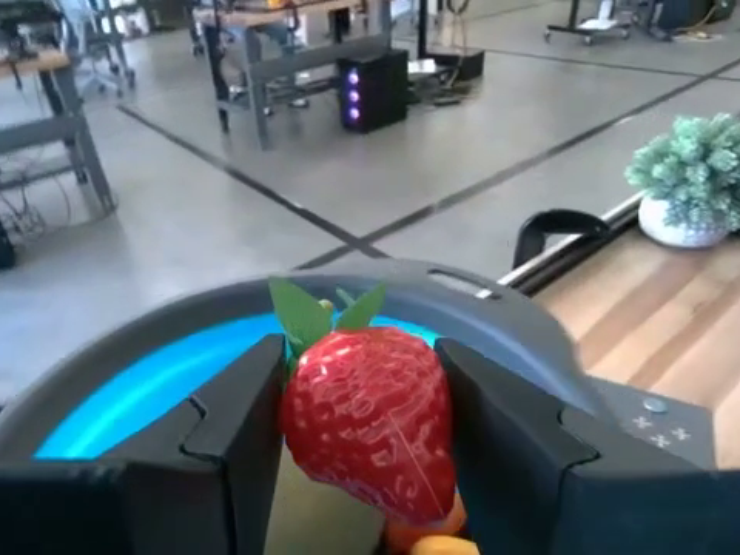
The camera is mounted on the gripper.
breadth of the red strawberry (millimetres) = 29
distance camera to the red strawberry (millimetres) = 81
